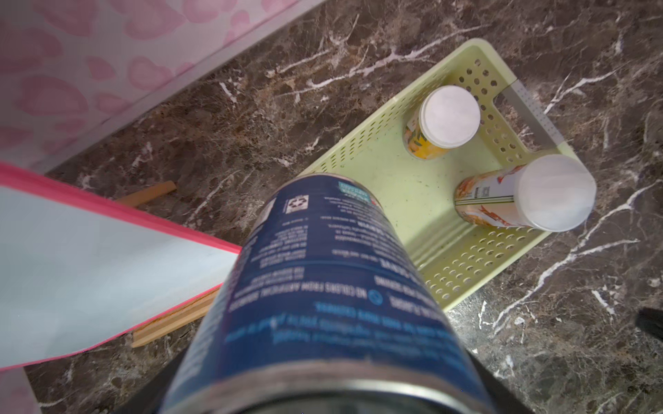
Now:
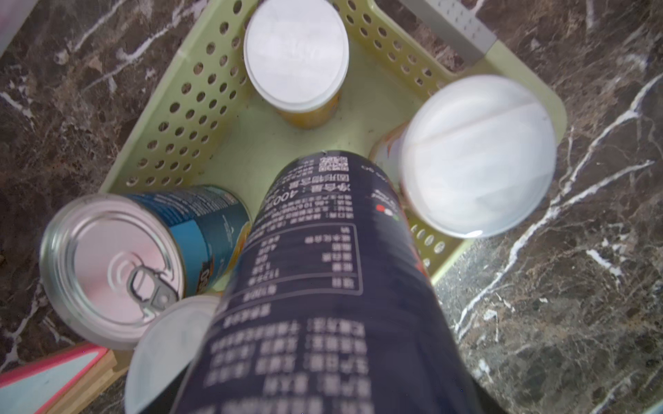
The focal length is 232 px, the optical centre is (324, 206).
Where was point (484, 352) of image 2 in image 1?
[511, 349]
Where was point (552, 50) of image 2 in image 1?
[581, 154]
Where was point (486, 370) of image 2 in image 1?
[510, 364]
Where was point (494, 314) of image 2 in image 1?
[522, 321]
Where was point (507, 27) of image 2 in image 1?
hidden
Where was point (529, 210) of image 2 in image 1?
[578, 222]
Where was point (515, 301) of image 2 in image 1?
[538, 315]
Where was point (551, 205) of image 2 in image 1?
[571, 252]
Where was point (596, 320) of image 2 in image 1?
[594, 344]
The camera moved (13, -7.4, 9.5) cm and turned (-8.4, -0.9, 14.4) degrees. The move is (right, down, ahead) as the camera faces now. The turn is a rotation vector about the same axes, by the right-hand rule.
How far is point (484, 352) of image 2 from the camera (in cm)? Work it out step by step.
Same point in image 1: (511, 349)
Lens distortion: small, but non-square pixels can throw off triangulation
Depth by eye: about 24.0 cm
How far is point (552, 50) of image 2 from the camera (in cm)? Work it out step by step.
Same point in image 1: (581, 154)
Lens distortion: small, but non-square pixels can throw off triangulation
Depth by eye: about 20.1 cm
